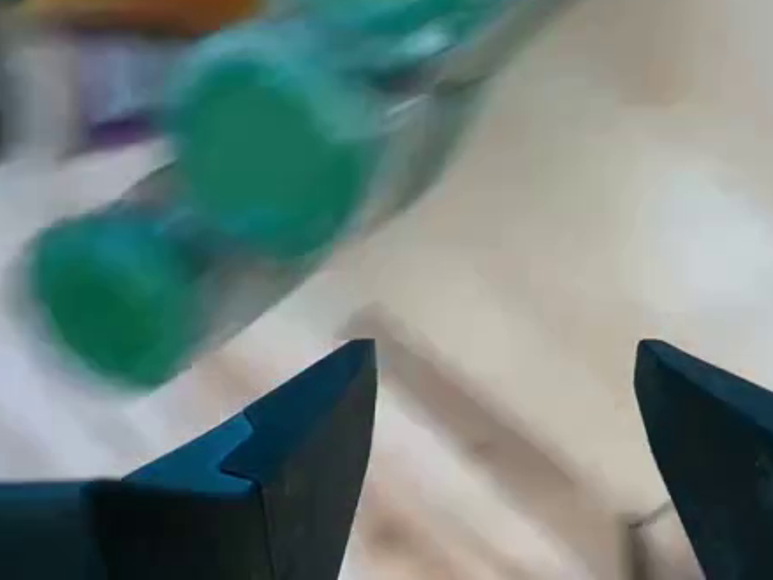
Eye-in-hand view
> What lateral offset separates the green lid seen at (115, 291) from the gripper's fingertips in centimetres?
8.7 cm to the left, approximately.
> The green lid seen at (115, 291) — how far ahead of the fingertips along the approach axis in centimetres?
2.1 cm forward.
